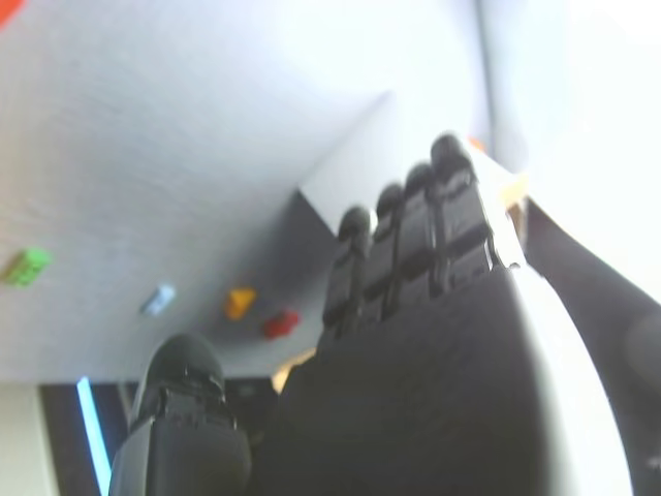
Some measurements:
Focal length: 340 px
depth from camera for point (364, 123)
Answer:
I'd estimate 13.9 in.
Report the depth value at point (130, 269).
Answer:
12.7 in, roughly.
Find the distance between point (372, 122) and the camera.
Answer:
Estimated at 13.7 in.
